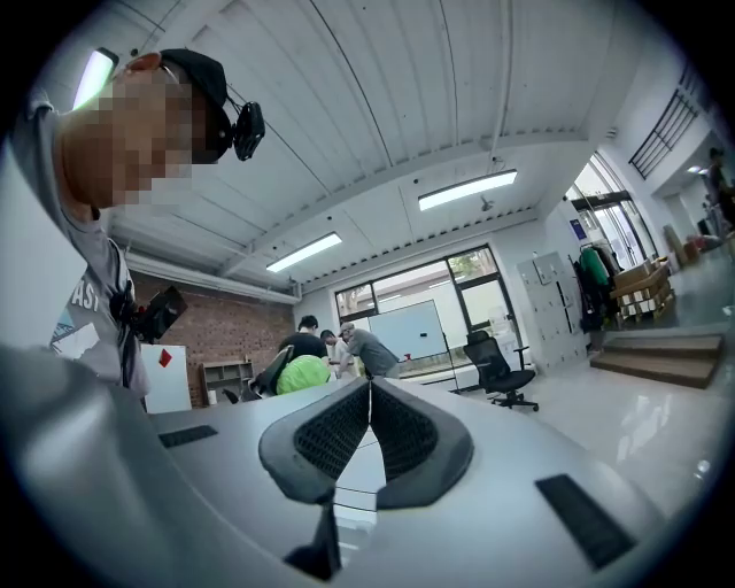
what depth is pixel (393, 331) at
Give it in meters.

2.85

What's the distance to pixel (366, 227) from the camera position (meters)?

2.48

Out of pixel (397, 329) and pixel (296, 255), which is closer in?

pixel (296, 255)

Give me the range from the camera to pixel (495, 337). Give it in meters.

2.24

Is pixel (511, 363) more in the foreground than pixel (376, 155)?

no

